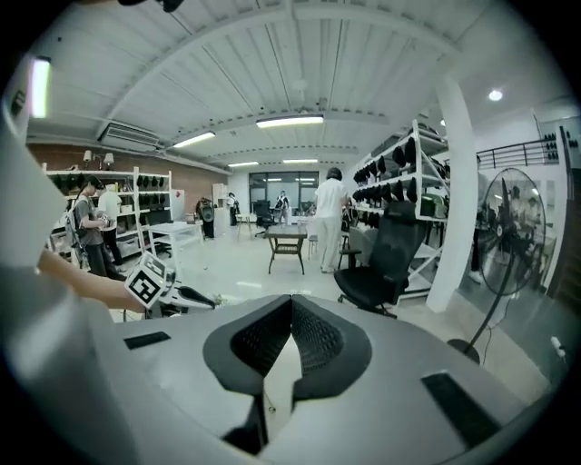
| the spot at pixel (377, 128) depth from viewpoint | 8.2 ft |
| the spot at pixel (298, 284) camera distance | 6.3 ft |
| the spot at pixel (205, 266) depth value | 7.5 ft |
| depth at the spot at pixel (262, 274) | 7.2 ft |
| camera distance the spot at pixel (253, 143) minus the spot at pixel (255, 105) | 6.0 ft |
| 3D distance between the spot at pixel (223, 149) and the spot at pixel (298, 284) | 16.0 ft |
